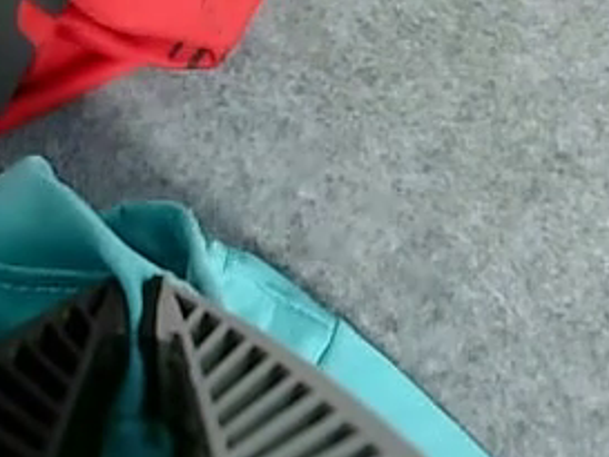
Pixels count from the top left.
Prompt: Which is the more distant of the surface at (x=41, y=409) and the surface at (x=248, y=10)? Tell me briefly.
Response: The surface at (x=248, y=10) is farther.

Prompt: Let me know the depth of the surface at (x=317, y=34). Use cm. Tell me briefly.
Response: That's 28.8 cm.

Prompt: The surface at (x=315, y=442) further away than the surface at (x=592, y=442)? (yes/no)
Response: No.

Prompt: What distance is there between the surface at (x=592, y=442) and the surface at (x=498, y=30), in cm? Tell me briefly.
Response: That's roughly 12.1 cm.

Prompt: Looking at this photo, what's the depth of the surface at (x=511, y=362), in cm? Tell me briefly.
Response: About 29.1 cm.

